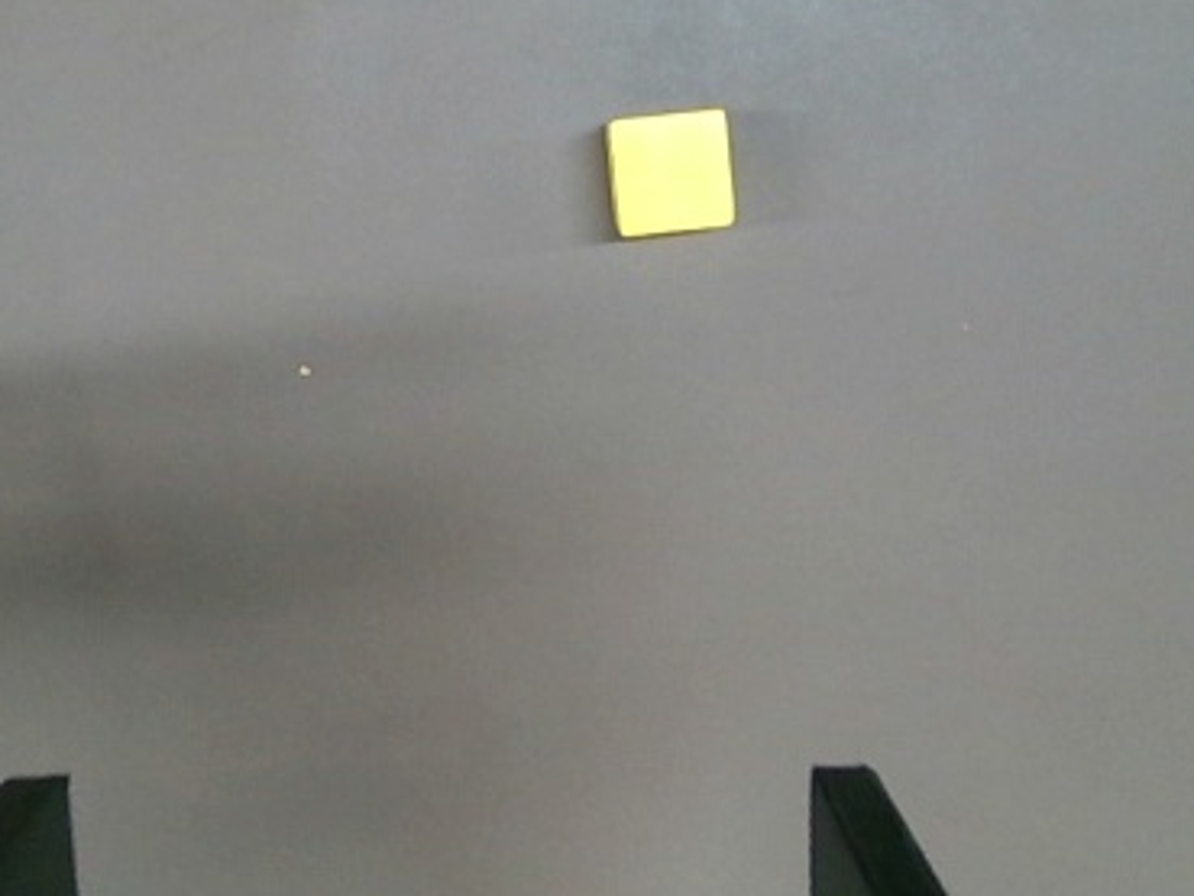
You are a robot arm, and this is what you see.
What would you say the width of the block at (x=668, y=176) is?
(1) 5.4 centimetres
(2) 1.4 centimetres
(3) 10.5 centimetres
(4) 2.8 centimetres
(1)

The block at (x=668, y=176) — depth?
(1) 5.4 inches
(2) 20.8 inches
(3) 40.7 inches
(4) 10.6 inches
(2)

